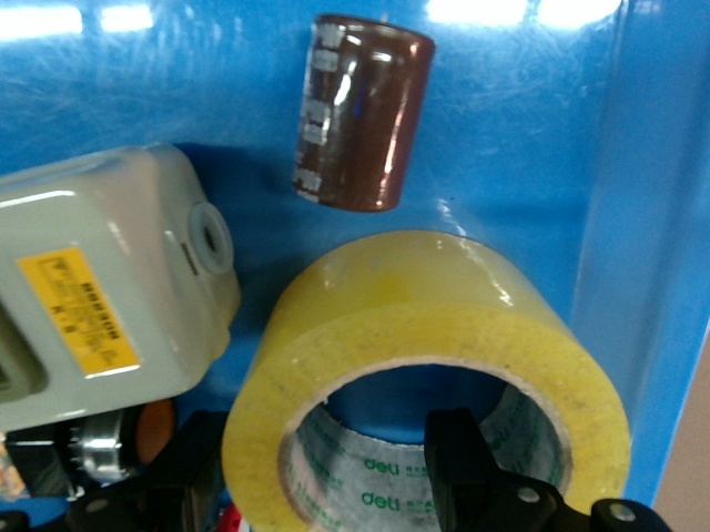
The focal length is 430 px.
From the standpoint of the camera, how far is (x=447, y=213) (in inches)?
5.34

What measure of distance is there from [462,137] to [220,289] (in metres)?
0.082

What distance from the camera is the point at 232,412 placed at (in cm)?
10.6

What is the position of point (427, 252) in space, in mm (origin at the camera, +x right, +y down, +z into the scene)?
(19, -5, 120)

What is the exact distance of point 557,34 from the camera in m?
0.114

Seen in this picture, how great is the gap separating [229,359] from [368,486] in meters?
0.068

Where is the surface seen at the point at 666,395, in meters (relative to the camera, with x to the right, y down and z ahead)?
(0.097, 0.039, 0.134)

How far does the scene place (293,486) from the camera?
0.399 ft

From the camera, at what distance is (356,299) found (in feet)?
0.331

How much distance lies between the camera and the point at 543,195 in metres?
0.134

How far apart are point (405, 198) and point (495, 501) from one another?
86 millimetres

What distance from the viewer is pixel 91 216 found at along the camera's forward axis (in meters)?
0.082

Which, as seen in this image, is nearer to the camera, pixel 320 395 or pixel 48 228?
pixel 48 228

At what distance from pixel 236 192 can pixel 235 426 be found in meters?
0.068

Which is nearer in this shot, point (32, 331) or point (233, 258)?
point (32, 331)

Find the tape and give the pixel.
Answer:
(432, 366)

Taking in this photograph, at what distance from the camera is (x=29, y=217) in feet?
0.267

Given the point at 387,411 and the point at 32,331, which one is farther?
the point at 387,411
